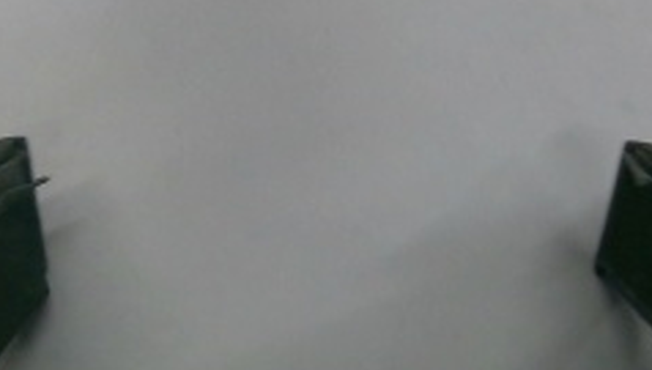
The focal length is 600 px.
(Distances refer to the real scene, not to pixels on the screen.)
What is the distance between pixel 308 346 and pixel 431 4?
72 mm

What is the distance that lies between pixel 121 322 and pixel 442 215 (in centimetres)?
5.6

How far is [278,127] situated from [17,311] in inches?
2.05

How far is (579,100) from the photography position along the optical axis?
11.8 centimetres

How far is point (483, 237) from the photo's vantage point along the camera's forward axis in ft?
0.344

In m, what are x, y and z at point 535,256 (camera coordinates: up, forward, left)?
(-0.012, 0.104, -0.036)

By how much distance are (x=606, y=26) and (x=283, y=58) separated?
0.219 ft

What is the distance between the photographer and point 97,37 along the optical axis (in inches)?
4.35

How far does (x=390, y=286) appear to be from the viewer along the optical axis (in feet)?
0.326

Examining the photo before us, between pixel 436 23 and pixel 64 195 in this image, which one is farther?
pixel 436 23

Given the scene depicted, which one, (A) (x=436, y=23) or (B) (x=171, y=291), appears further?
(A) (x=436, y=23)

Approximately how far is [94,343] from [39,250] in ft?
0.055

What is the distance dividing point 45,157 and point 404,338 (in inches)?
2.70

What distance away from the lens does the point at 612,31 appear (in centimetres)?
12.4

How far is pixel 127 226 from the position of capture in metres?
0.098

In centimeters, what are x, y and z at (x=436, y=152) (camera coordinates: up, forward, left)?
(0.6, 11.0, -2.0)

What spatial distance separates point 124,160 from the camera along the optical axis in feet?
0.335

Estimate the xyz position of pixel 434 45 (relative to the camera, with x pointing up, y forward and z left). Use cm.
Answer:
(2.7, 11.9, -2.1)

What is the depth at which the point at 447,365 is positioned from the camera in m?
0.096

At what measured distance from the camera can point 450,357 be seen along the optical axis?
96 mm
